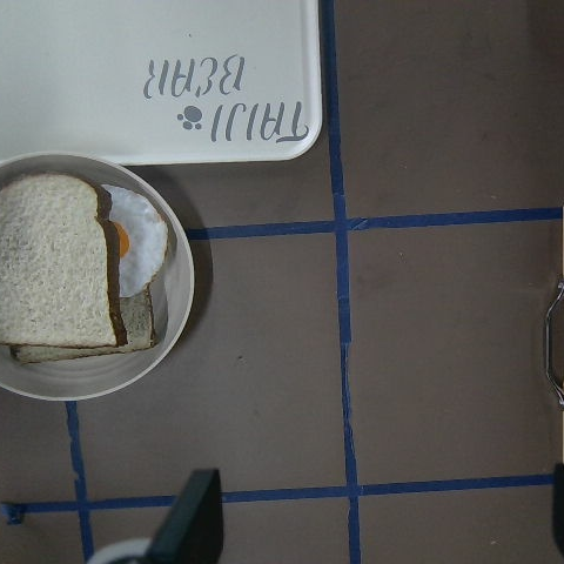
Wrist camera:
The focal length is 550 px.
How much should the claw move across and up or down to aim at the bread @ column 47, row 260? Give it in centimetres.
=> 24.6 left, 4.5 up
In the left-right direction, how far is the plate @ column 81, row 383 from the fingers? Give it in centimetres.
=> 23.1 left
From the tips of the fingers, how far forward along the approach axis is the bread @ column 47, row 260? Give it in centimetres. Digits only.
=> 27.5
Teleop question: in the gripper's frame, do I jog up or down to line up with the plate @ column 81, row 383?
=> down
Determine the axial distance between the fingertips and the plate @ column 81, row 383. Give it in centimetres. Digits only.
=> 29.0
